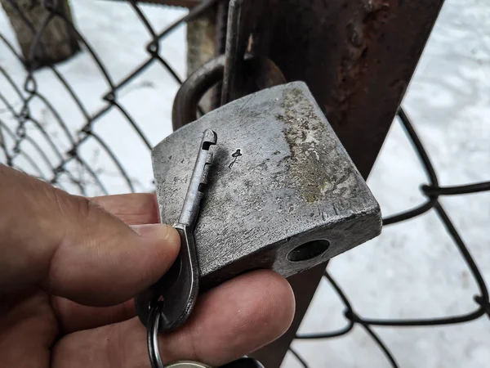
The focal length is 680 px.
The real-world width of the padlock seen at (268, 186) is close to six centimetres.
Of the metal key seen at (186, 265) and the key blade, the one you would call bigger is the metal key.
